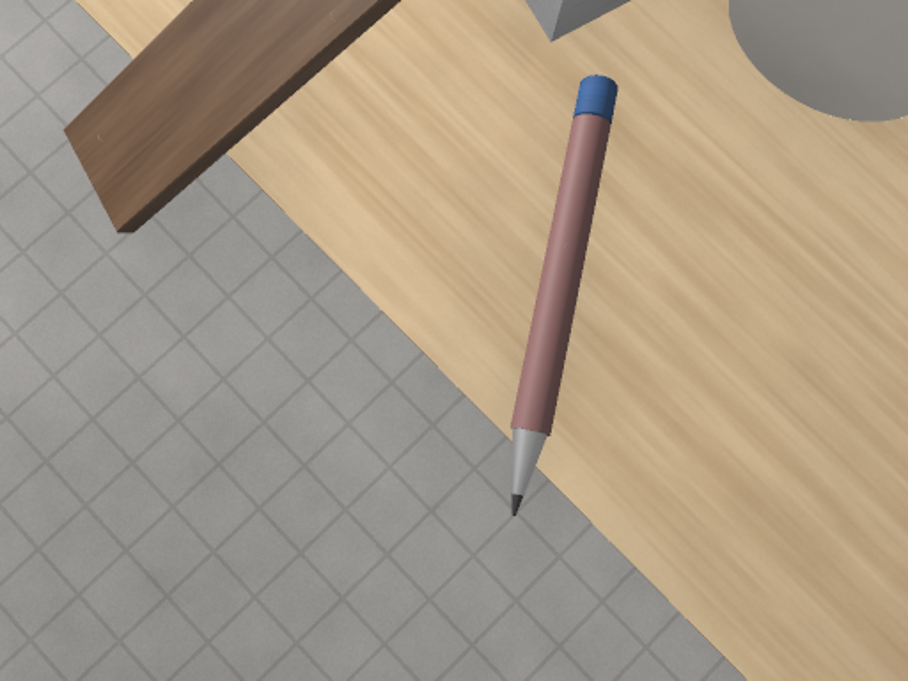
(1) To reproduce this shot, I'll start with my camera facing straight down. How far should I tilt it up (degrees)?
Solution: 9°
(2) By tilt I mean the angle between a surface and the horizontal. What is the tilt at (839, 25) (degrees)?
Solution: 90°
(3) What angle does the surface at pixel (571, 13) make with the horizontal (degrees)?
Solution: 90°
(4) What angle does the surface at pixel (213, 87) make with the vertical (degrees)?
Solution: 61°
